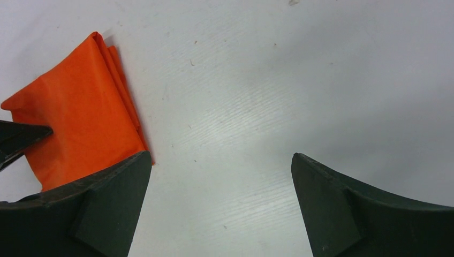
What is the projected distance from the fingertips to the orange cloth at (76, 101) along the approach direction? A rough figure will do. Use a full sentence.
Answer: For the fingertips to be even with the orange cloth, the arm must advance 182 mm.
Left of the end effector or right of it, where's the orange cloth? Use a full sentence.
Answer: Compared with the jaws, the orange cloth is off to the left.
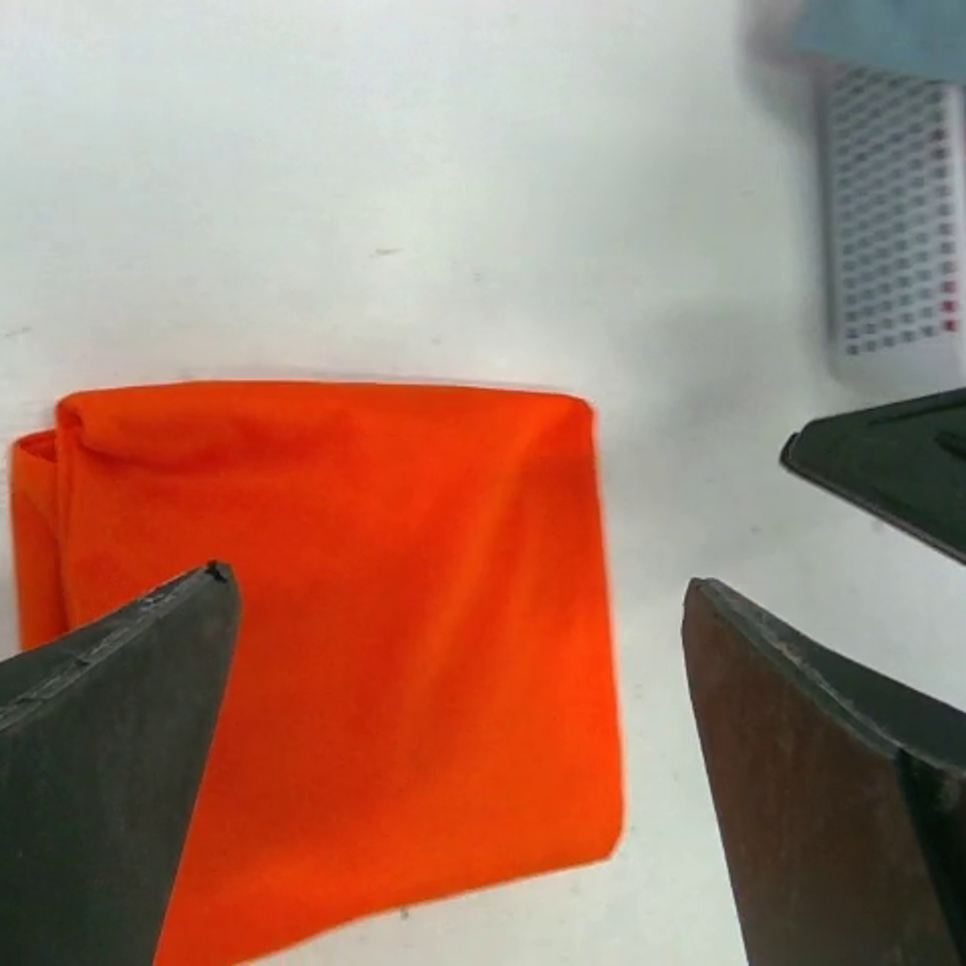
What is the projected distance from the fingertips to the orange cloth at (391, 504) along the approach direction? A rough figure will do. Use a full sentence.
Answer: For the fingertips to be even with the orange cloth, the arm must advance 136 mm.
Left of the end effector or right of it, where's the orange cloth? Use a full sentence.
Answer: Compared with the jaws, the orange cloth is off to the left.
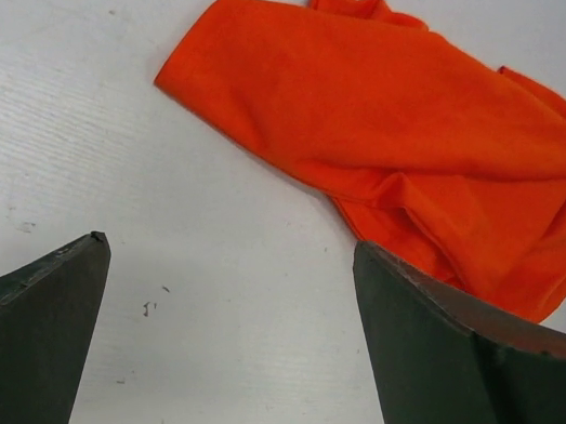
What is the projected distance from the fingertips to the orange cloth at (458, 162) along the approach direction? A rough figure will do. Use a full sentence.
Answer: For the fingertips to be even with the orange cloth, the arm must advance 153 mm.
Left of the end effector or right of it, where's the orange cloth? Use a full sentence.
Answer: Compared with the jaws, the orange cloth is off to the right.
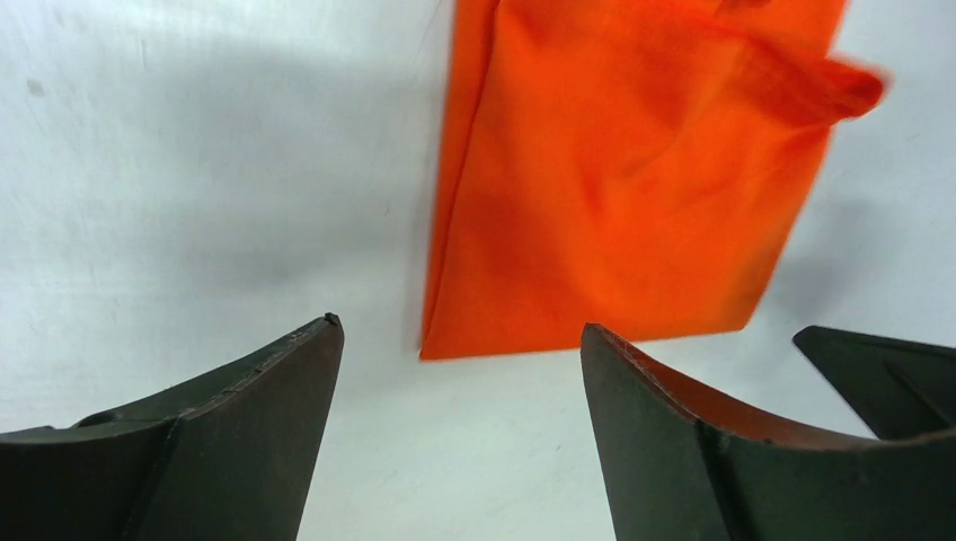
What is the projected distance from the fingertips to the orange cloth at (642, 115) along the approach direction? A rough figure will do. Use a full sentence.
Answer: For the fingertips to be even with the orange cloth, the arm must advance 122 mm.
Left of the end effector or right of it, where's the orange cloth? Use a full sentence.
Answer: Compared with the jaws, the orange cloth is off to the right.
